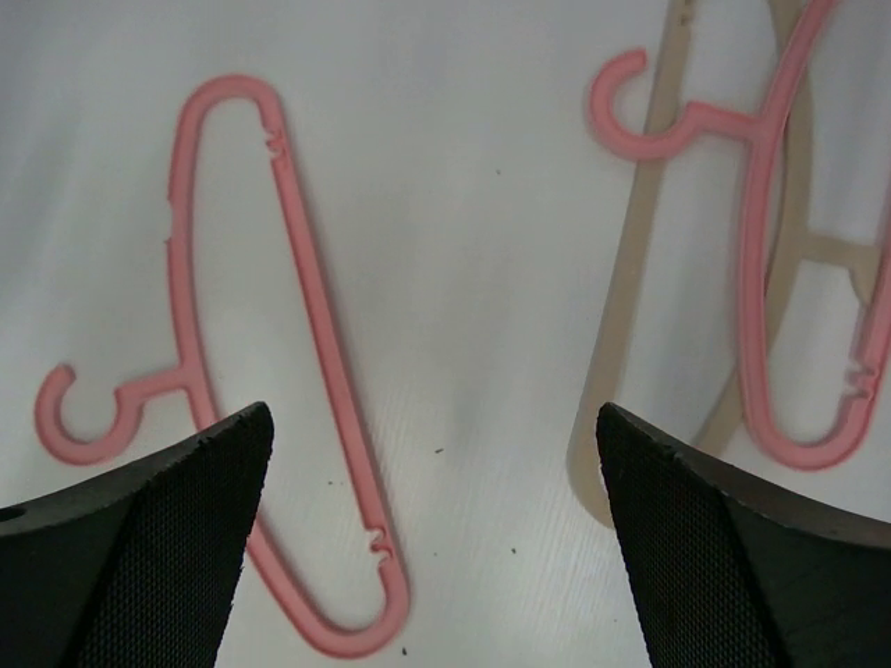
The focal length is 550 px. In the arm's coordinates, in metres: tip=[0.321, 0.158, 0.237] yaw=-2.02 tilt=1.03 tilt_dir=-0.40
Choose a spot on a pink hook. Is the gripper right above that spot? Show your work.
Pink hook: pixel (341, 643)
Spot straight below the gripper: (460, 421)
Offset right in the image ~ -0.078 m
Offset up in the image ~ -0.145 m
Image right, in the arm's axes = (cos(yaw), sin(yaw)) = (cos(-2.02), sin(-2.02)) = (-0.434, -0.901)
Image up, in the arm's axes = (-sin(yaw), cos(yaw)) = (0.901, -0.434)
Move = offset right * image right + offset up * image up = -0.078 * (-0.434, -0.901) + (-0.145) * (0.901, -0.434) = (-0.097, 0.133) m
Target = tip + move = (0.321, 0.158) + (-0.097, 0.133) = (0.224, 0.291) m
Distance to move = sqrt((-0.097)**2 + 0.133**2) = 0.165 m
Lined up (within 0.02 m)? 0.165 >= 0.02, so no
